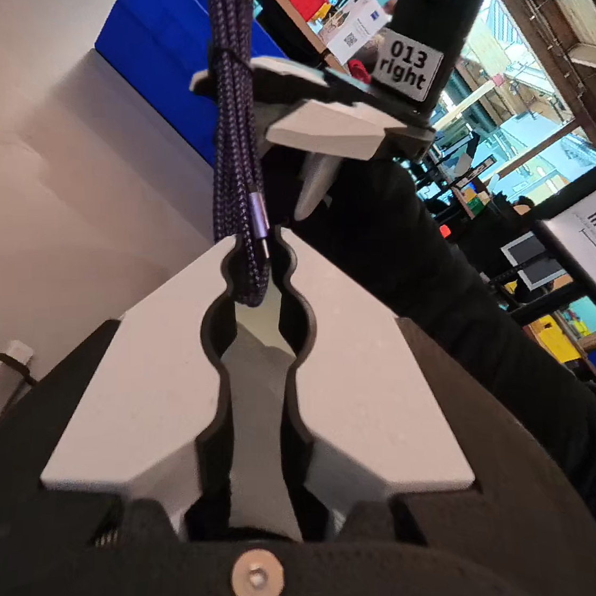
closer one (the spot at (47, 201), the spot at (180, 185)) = the spot at (47, 201)
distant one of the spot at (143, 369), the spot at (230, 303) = the spot at (230, 303)
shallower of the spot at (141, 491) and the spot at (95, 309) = the spot at (141, 491)
